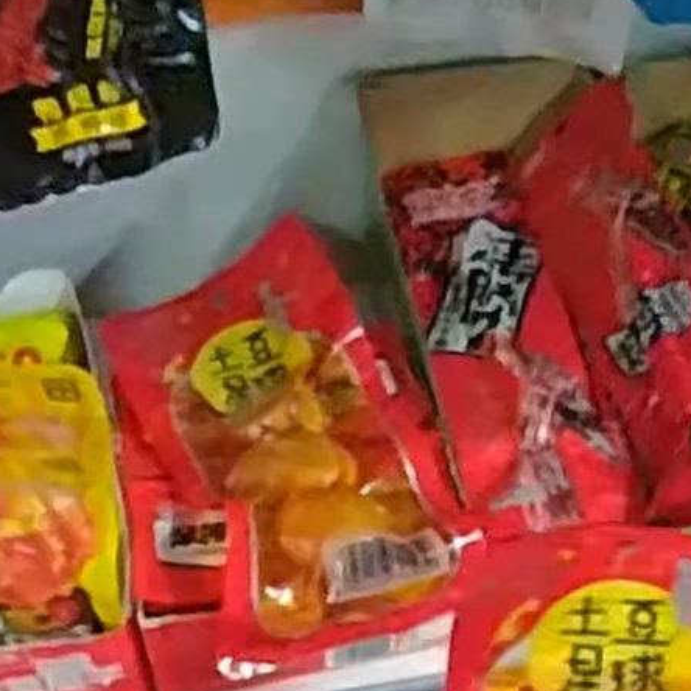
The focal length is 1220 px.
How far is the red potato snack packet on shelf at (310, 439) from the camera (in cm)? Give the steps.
Opposite edges: (276, 221), (434, 620)
Real size ≈ 19.1 cm
Size in the image = √((434 - 276)² + (620 - 221)²) = 429 px
Depth = focal length · real size / size in the image = 1220 · 19.1 / 429 = 54.3 cm
